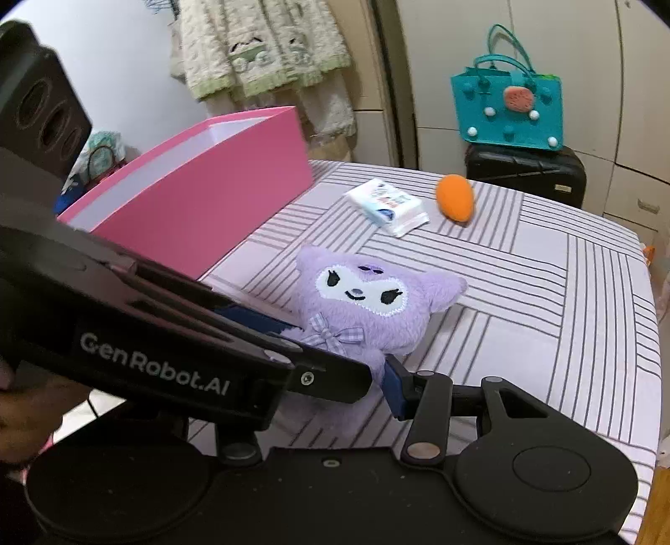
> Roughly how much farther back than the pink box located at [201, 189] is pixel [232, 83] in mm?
How much farther pixel [232, 83] is than the pink box located at [201, 189] from the camera: 461 mm.
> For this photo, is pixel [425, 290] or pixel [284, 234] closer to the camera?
Depth-wise, of pixel [425, 290] and pixel [284, 234], the nearer is pixel [425, 290].
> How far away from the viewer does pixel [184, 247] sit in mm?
The camera sees pixel [184, 247] at a depth of 274 mm.
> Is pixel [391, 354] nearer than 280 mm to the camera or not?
yep
